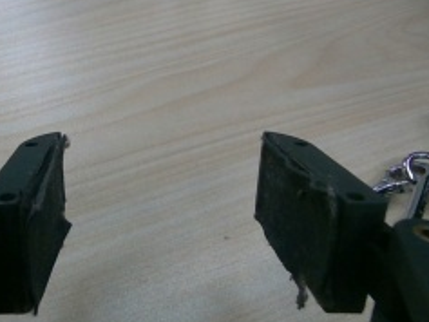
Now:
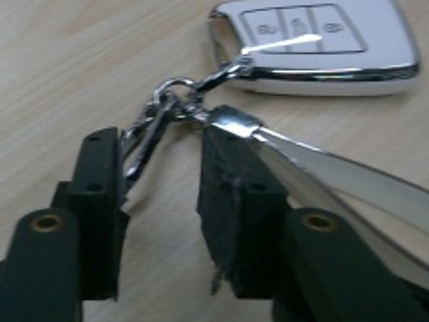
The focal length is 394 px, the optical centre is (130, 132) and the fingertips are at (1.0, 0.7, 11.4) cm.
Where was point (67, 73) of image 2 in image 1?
[297, 120]
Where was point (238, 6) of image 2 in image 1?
out of view
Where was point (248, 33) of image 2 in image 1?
out of view
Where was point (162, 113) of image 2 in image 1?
[423, 181]
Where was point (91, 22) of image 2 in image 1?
[316, 83]
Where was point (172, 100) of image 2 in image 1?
out of view
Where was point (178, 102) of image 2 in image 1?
out of view
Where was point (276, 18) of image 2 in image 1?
out of view
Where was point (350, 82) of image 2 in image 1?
out of view
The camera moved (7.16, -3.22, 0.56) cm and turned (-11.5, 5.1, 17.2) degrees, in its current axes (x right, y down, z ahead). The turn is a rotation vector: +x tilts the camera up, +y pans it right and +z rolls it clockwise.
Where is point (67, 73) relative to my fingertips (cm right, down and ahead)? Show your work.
Same point in image 1: (297, 120)
Lens distortion: small
With the camera's turn undone = (297, 120) rotated by (11.5, -5.1, -17.2) degrees = (240, -3)
Shift in x = 240 - 67 = 173 px
Pixels from centre = 240 - 130 = 110 px
Depth = (focal length * move right - pixels from centre * move ahead) / shift = (394 * 7.16 - 110 * 0.56) / 173 = (2821.04 - 61.6) / 173 = 2759.44 / 173 = 16.0 cm
Right of the camera = (x - centre x) * depth / focal length = (67 - 130) * 16.0 / 394 = -2.6 cm
Down from the camera = (y - centre y) * depth / focal length = (73 - 132) * 16.0 / 394 = -2.4 cm
Offset = (right, down, depth) - fingertips = (-2.6, -2.4, 16.0) - (1.0, 0.7, 11.4) = (-3.6, -3.1, 4.6) cm
Between the fingers? no
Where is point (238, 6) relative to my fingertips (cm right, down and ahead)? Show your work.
Same point in image 1: out of view, so can't triangulate
Depth by eye ≈ 13.6 cm
Right of the camera = (x - centre x) * depth / focal length = (238 - 130) * 13.6 / 394 = 3.7 cm
Down from the camera = (y - centre y) * depth / focal length = (6 - 132) * 13.6 / 394 = -4.3 cm
Offset = (right, down, depth) - fingertips = (3.7, -4.3, 13.6) - (1.0, 0.7, 11.4) = (2.7, -5.0, 2.2) cm
Between the fingers? no
